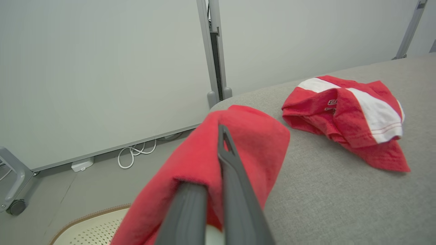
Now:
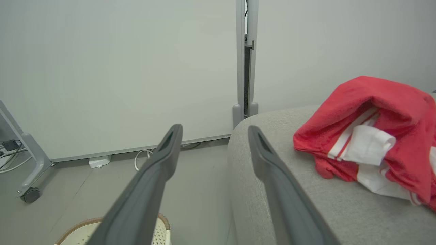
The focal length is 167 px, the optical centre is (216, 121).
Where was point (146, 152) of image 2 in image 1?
[129, 149]
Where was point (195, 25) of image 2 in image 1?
[156, 15]
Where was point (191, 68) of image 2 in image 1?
[159, 60]
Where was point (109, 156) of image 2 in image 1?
[91, 158]
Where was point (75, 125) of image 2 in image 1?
[50, 131]
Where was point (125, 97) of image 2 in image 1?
[97, 97]
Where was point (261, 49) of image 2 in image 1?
[226, 35]
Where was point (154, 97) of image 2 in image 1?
[127, 93]
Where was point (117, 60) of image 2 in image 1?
[82, 59]
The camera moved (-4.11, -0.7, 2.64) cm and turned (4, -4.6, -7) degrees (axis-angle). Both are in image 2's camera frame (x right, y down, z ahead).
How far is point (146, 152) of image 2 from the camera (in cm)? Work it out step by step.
In image 1: (129, 149)
Lens distortion: small
Corrected for the turn = (129, 149) rotated by (-4, 4.6, 7) degrees = (141, 150)
Disparity in x = 141 - 146 = -5 px, too small to triangulate
Depth ~ 88.5 cm
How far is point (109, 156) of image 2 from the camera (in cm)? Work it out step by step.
In image 1: (91, 158)
Lens distortion: small
Corrected for the turn = (91, 158) rotated by (-4, 4.6, 7) degrees = (105, 154)
Disparity in x = 105 - 109 = -4 px, too small to triangulate
Depth ~ 84.5 cm
